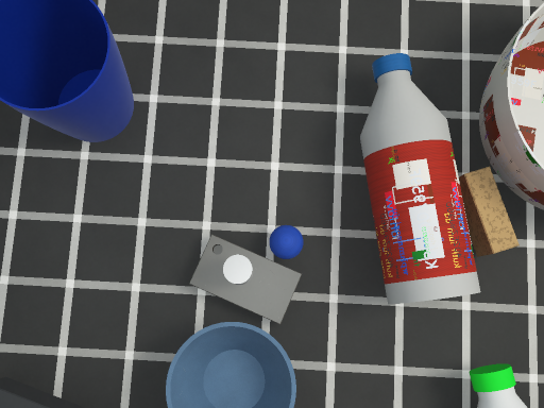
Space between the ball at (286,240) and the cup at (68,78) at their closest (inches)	6
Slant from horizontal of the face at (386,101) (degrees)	47
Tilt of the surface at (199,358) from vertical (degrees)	31
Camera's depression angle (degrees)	80
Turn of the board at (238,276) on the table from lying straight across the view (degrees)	24
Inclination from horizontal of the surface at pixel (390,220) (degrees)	53
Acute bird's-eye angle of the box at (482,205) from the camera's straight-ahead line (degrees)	18
